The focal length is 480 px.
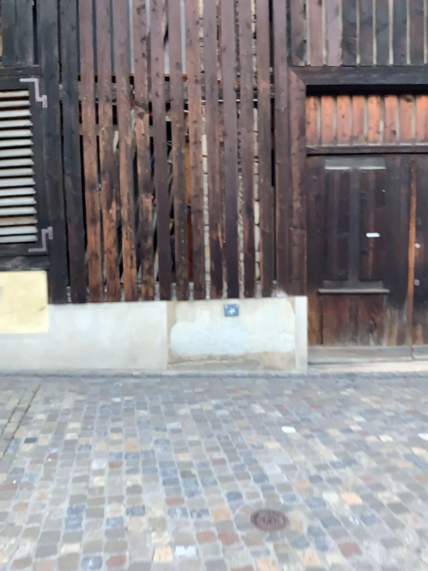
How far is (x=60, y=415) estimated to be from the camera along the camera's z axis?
11.9 feet

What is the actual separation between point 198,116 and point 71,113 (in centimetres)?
123

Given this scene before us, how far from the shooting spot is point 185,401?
13.2ft

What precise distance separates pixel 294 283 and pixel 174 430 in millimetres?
2122

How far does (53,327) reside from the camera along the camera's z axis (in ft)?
15.5

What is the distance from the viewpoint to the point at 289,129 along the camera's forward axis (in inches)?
188

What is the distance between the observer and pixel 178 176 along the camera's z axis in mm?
4770

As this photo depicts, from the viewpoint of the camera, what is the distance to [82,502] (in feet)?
8.16

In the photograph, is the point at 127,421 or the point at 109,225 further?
the point at 109,225

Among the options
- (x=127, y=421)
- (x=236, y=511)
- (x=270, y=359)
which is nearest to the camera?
(x=236, y=511)

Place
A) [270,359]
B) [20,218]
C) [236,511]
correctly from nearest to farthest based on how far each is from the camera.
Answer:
1. [236,511]
2. [20,218]
3. [270,359]

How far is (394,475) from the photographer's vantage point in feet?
9.12

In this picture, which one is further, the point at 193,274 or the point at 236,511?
the point at 193,274

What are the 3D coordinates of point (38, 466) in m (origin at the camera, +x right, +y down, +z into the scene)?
(-1.04, 1.11, 2.86)

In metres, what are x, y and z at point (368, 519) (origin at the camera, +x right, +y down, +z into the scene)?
(0.76, 1.17, 2.34)

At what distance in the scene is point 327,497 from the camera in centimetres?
254

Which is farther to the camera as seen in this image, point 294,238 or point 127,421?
point 294,238

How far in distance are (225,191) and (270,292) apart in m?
1.11

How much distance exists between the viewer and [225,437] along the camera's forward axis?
3.31 metres

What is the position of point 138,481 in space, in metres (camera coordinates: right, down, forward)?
(-0.42, 1.14, 2.69)

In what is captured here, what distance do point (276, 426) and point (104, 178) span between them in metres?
2.82

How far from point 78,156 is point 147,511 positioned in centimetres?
339

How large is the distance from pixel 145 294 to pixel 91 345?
73 centimetres
